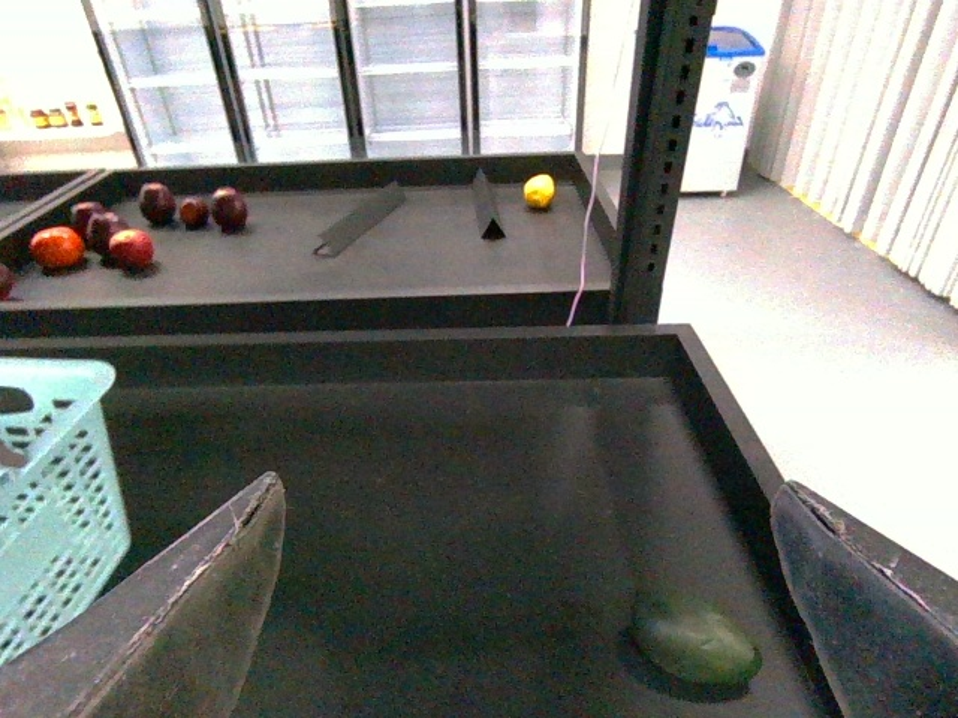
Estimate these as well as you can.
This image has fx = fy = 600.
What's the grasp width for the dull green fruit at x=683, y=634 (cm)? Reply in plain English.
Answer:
The dull green fruit at x=683, y=634 has a width of 6.0 cm.
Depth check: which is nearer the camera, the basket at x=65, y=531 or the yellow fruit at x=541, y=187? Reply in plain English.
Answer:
Looking at the basket at x=65, y=531 and the yellow fruit at x=541, y=187, the camera sits closer to the basket.
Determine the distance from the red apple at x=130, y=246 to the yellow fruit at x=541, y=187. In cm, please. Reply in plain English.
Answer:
From the red apple at x=130, y=246 to the yellow fruit at x=541, y=187 it is 82.7 cm.
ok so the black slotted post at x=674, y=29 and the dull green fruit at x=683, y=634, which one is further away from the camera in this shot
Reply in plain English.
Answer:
Comparing the black slotted post at x=674, y=29 with the dull green fruit at x=683, y=634, the object at greater depth is the black slotted post.
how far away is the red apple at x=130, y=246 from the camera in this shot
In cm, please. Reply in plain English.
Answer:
The camera is separated from the red apple at x=130, y=246 by 110.9 cm.
